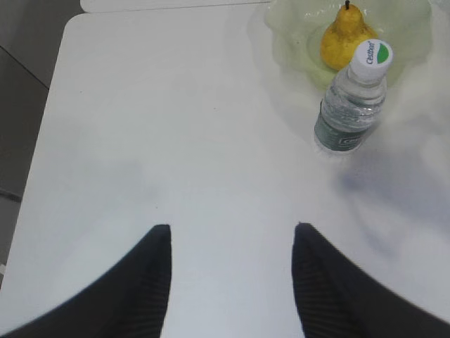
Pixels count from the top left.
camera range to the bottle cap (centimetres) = 29.4
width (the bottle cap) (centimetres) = 3.0
